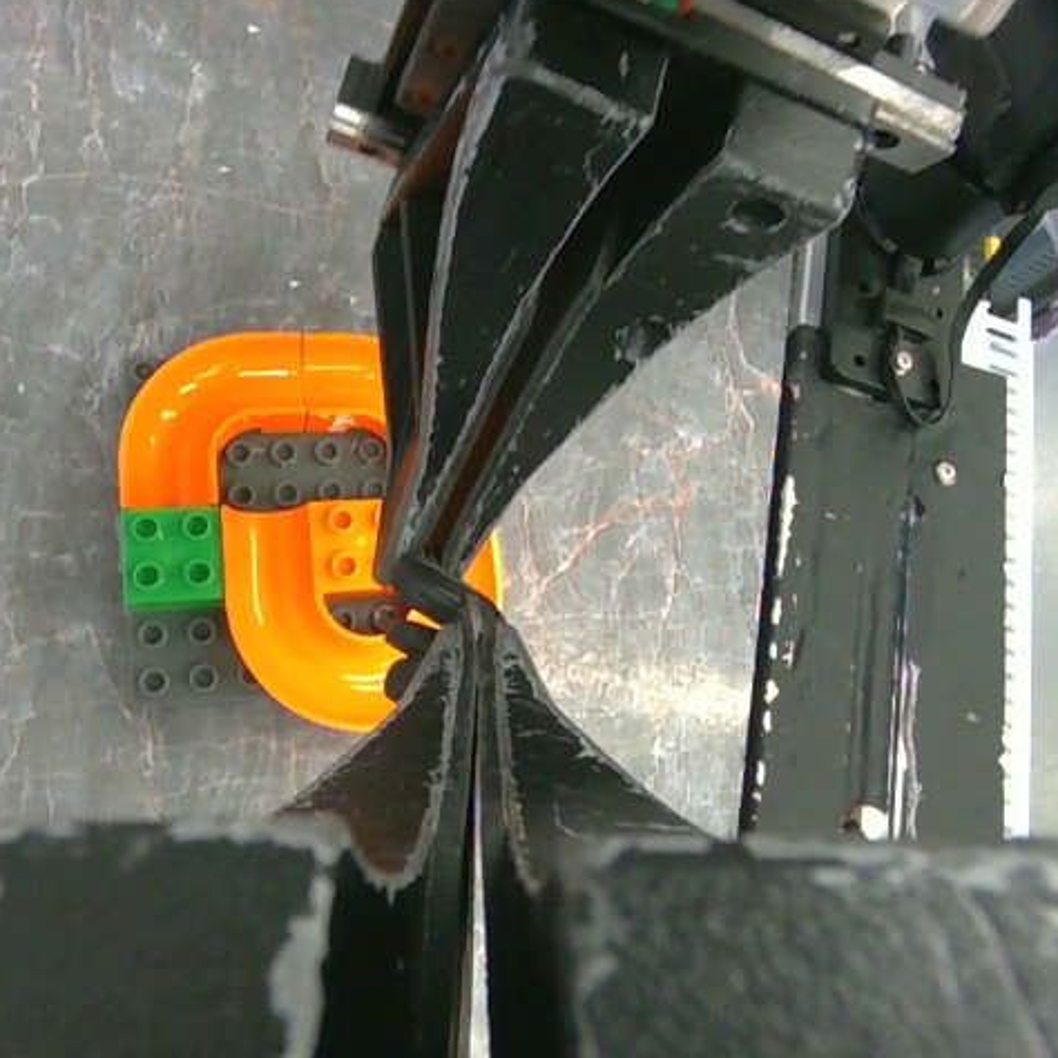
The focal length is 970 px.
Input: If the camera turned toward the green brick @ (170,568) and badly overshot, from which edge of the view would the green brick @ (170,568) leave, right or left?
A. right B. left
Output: A. right
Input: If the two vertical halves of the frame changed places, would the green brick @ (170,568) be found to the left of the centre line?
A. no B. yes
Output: A. no
